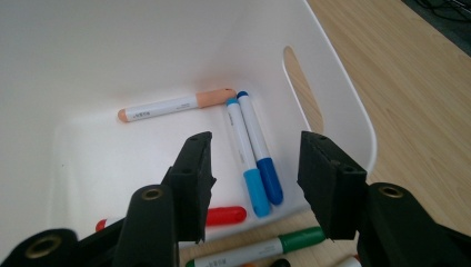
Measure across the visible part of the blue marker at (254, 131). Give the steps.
Real size: about 13.2 cm
Edge pixels: (241, 91), (278, 204)
Size in pixels = sqrt((278 - 241)^2 + (204 - 91)^2) = 119 px
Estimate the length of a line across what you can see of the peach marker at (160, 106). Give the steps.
Real size: about 13.4 cm
Edge pixels: (118, 115), (235, 93)
Size in pixels = sqrt((235 - 118)^2 + (115 - 93)^2) = 119 px
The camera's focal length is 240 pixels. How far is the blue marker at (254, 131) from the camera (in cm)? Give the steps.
Distance from the camera = focal length * real size / size in pixels = 240 * 13.2 / 119 = 26.6 cm
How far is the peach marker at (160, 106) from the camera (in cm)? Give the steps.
Distance from the camera = focal length * real size / size in pixels = 240 * 13.4 / 119 = 27.0 cm
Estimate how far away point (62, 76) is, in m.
0.225
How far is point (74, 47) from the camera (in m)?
0.206
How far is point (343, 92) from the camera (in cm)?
14.0
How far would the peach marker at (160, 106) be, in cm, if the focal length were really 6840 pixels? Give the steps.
Distance from the camera = focal length * real size / size in pixels = 6840 * 13.4 / 119 = 770.2 cm
